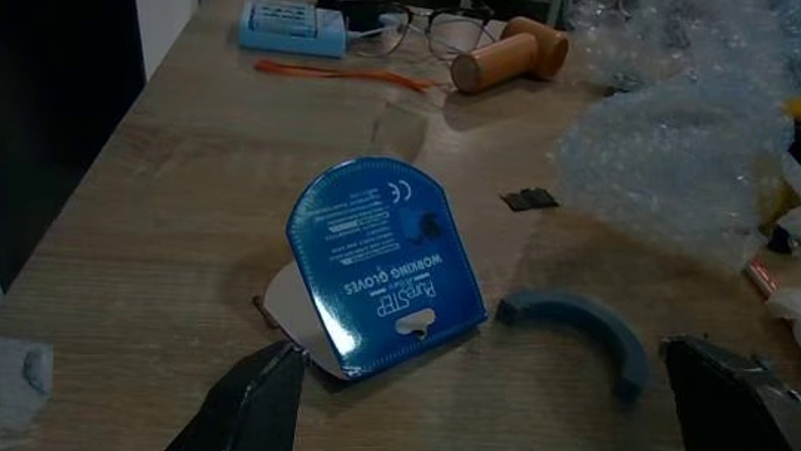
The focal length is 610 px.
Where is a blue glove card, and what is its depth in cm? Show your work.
Pixel: (384, 268)
Edges: (263, 310), (457, 225)
Size in the image = sqrt((457 - 263)**2 + (310 - 225)**2) = 212 px
Actual size ~ 8.5 cm
Distance from the camera = focal length * actual size / size in the image = 610 * 8.5 / 212 = 24.5 cm
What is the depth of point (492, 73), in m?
0.47
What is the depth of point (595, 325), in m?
0.26
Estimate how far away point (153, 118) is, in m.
0.36
